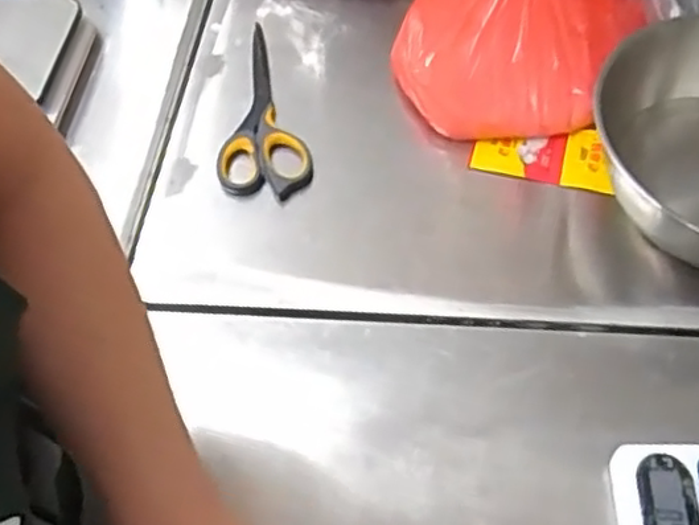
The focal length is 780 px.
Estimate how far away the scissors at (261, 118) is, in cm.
67.6
